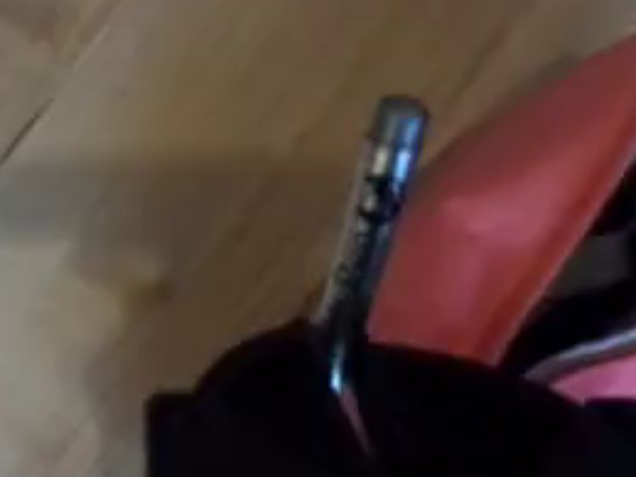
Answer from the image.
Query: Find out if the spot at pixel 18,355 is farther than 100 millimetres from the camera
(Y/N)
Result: Y.
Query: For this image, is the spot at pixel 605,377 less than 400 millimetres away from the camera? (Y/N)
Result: Y.
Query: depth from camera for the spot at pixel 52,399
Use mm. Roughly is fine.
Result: ~347 millimetres.
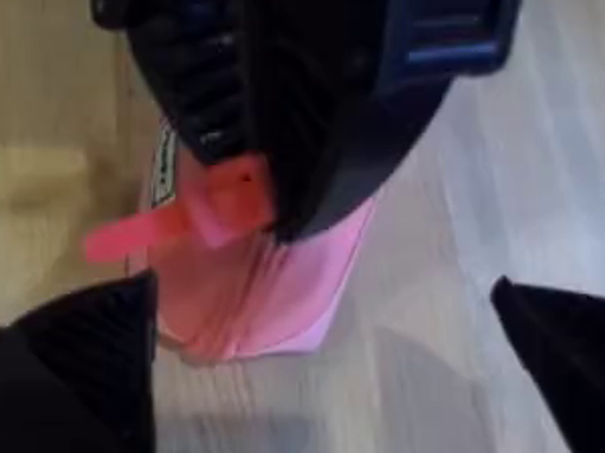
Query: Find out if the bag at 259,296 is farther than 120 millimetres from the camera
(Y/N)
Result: Y.
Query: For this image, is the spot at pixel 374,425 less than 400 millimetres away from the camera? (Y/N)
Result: Y.
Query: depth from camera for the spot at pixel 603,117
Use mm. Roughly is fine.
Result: ~364 millimetres.
